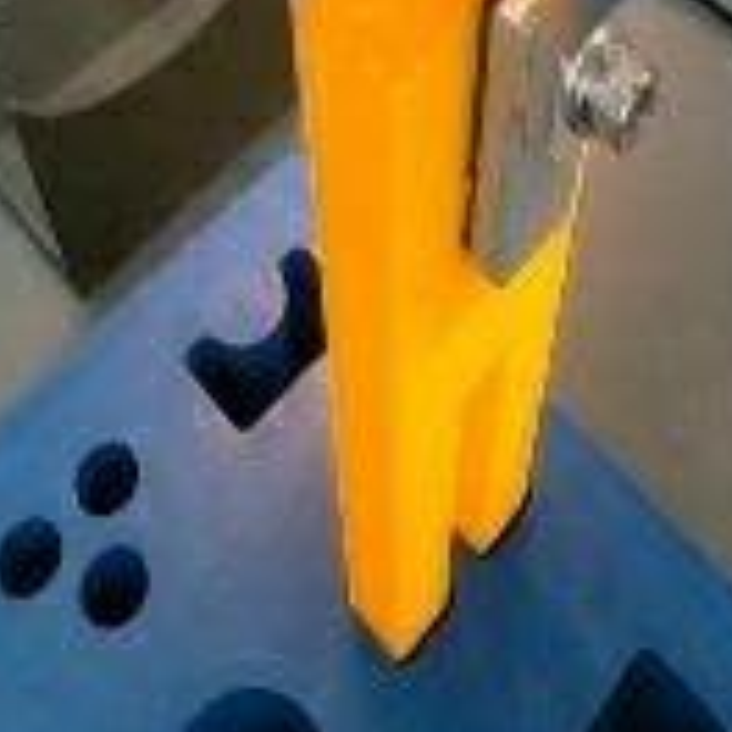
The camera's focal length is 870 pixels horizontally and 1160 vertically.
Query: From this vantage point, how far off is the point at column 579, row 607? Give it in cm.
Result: It's 23.5 centimetres away.
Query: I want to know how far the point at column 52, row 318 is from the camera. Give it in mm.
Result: Around 343 millimetres.
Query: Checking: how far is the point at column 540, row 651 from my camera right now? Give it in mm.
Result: Roughly 230 millimetres.
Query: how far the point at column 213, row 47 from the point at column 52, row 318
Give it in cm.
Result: The distance is about 10.1 centimetres.
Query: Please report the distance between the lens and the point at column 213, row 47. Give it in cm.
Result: I'd estimate 33.9 centimetres.
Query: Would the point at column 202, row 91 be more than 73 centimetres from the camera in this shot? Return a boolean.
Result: false
